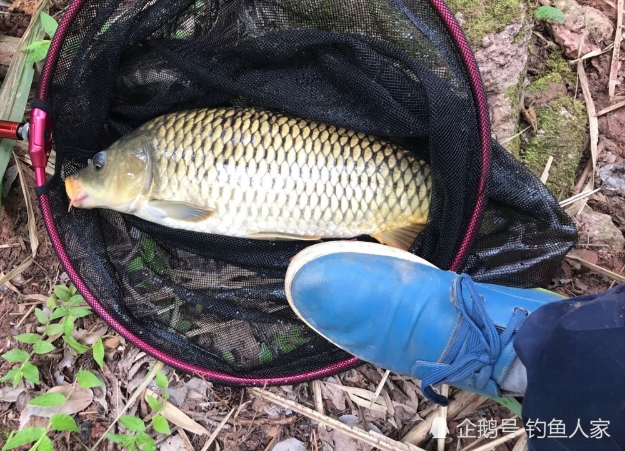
Can you tell how far the rock @ <504, 75> is from the camera? No need to be exact. 0.68 m
Whats the length of the twig @ <132, 398>
No need to be exact. 0.12 m
How much jaw opening does the mossy rock @ <558, 143> require? No need to be exact. 0.06 m
Tell me how far it is between the mossy rock @ <558, 143> and the twig @ <132, 398>. No need to be exact. 0.52 m
